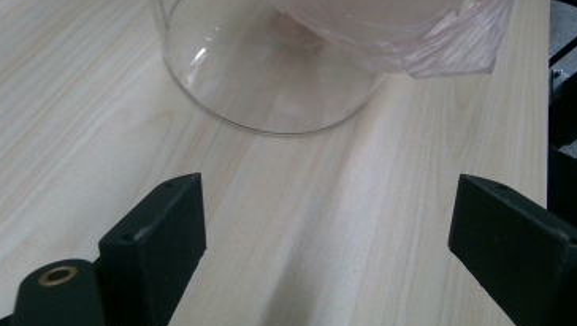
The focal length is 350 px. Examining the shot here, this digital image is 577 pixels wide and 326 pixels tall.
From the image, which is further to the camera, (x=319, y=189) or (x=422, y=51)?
(x=319, y=189)

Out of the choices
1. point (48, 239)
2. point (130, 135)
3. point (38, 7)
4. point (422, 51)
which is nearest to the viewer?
point (422, 51)

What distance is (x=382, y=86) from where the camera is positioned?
233 millimetres

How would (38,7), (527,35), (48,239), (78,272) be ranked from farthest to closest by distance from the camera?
(527,35) > (38,7) > (48,239) > (78,272)

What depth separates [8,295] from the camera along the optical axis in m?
0.145

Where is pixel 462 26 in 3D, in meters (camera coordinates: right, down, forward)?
(0.064, -0.050, 0.125)

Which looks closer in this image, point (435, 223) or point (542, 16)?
point (435, 223)

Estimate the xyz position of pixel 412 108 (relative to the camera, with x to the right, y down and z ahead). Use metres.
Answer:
(0.084, -0.037, 0.230)

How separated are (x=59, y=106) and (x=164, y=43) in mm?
70

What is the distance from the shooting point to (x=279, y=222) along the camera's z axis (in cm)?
17.8

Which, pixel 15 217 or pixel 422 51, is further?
pixel 15 217

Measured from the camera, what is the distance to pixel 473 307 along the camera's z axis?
176mm

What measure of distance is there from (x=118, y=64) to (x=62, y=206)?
0.088m

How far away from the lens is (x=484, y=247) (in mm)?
84

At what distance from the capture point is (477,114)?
238mm

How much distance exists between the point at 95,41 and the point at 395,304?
22.4 centimetres

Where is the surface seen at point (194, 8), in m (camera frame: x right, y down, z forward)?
(-0.063, -0.103, 0.233)

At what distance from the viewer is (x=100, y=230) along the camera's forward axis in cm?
16.2

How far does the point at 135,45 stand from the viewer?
8.32 inches

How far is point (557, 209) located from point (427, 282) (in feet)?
0.831

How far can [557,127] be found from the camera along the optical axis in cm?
50.0

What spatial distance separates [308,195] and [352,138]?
0.049 metres

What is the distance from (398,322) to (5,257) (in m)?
0.182
